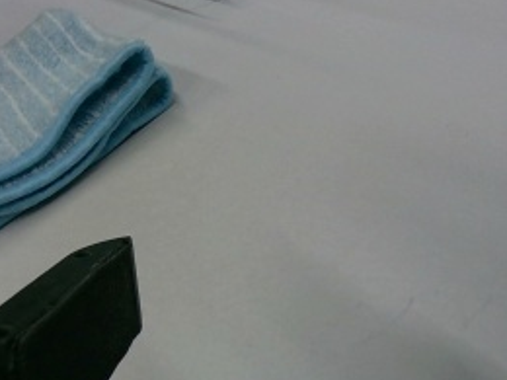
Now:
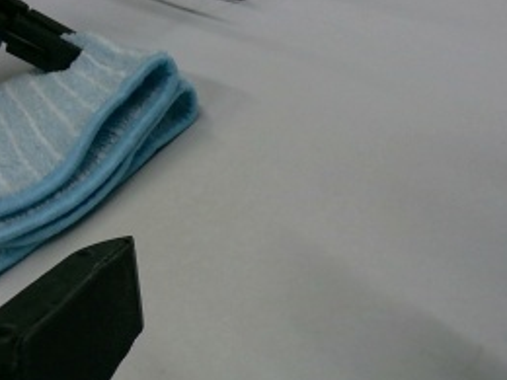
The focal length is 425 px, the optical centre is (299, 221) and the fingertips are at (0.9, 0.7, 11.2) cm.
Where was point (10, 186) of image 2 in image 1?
out of view
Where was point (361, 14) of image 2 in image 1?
[335, 13]
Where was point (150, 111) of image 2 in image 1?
[126, 96]
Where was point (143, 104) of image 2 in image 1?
[120, 89]
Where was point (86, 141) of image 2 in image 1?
[63, 121]
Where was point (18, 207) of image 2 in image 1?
out of view
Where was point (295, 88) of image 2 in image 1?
[267, 78]
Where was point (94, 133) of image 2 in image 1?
[71, 114]
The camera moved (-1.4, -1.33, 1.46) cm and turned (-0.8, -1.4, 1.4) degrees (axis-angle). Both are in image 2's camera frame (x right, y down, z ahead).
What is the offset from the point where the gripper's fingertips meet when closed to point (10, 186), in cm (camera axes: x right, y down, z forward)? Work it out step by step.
In image 1: out of view, so can't triangulate
Depth ≈ 19.8 cm
Right of the camera ≈ -13.6 cm
Down from the camera ≈ -1.7 cm
From the fingertips = (right, down, depth) − fingertips = (-13.6, -1.7, 19.8) − (0.9, 0.7, 11.2) = (-14.5, -2.4, 8.6) cm
Between the fingers? no
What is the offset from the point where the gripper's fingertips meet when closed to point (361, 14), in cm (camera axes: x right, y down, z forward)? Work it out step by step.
In image 1: (335, 13)
Lens distortion: small, but there's too little parallax to triangulate reliably
Depth ≈ 26.2 cm
Right of the camera ≈ 3.9 cm
Down from the camera ≈ -12.9 cm
From the fingertips = (right, down, depth) − fingertips = (3.9, -12.9, 26.2) − (0.9, 0.7, 11.2) = (3.0, -13.6, 15.0) cm
Between the fingers? no
